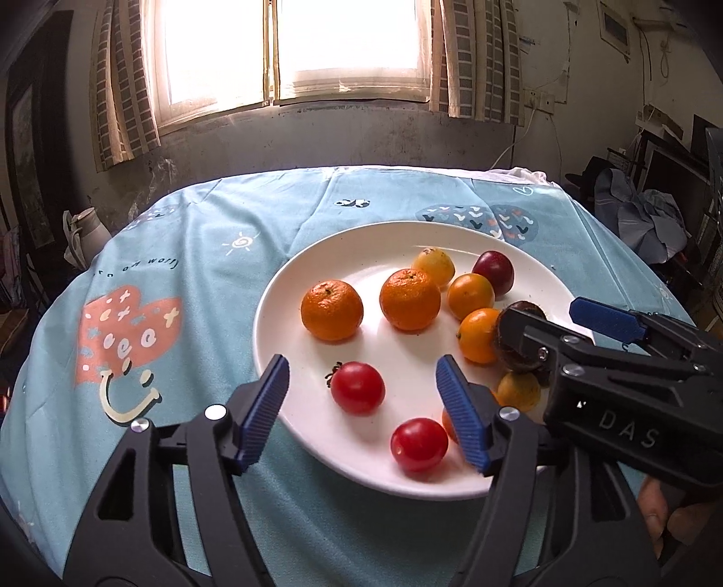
Q: From the camera, how far is point x=170, y=226? Answer in a sentence.
A: It's about 36.4 centimetres away.
Q: Which lies at a shorter distance from the camera: point x=395, y=188 or point x=269, y=488? Answer in a sentence.
A: It's point x=269, y=488.
Q: whether point x=468, y=123 is farther from the viewer than point x=332, y=405
A: Yes.
Q: Say the depth of point x=162, y=102. Answer in a sentence.
A: I'd estimate 74.3 centimetres.
Q: Where along the depth axis is point x=315, y=271, counting from the camera? Answer in a sentence.
A: I'd estimate 24.0 centimetres.
